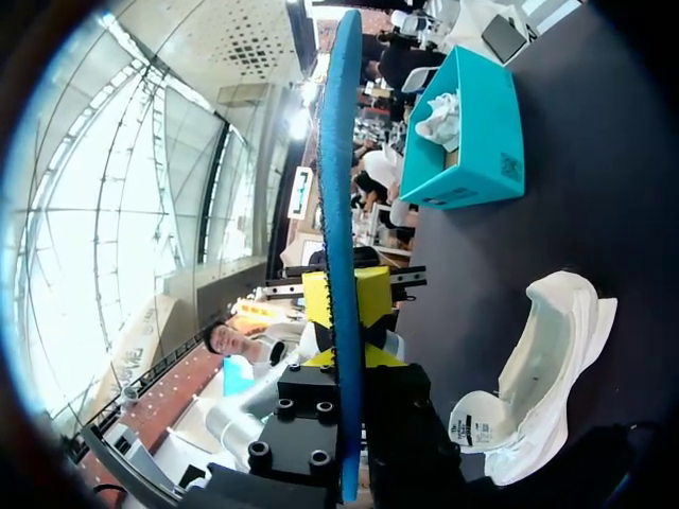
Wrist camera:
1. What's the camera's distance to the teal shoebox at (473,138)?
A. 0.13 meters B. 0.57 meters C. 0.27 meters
C
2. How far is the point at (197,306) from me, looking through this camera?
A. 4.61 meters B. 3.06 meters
A
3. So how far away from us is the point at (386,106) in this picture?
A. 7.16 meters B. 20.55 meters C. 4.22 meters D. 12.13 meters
C
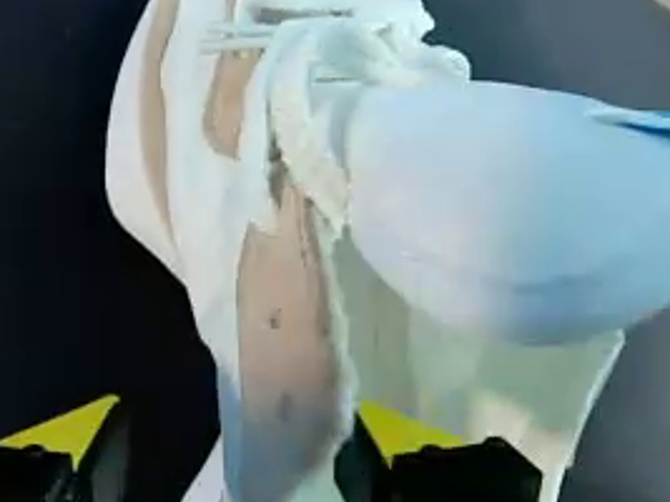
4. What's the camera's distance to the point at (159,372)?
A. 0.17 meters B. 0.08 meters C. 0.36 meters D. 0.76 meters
A
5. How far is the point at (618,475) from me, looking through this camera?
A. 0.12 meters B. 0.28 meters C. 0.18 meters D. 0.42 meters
B
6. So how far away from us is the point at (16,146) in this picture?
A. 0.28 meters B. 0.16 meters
B
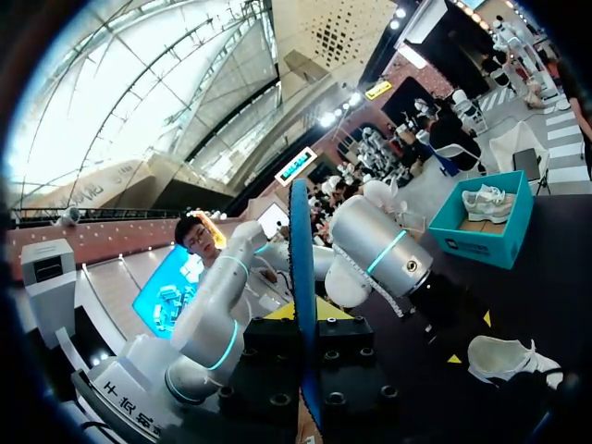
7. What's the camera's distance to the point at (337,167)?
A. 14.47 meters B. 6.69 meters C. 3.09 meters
B
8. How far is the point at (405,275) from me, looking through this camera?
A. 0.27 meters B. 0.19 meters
A
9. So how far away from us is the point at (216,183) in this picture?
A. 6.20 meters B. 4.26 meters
A
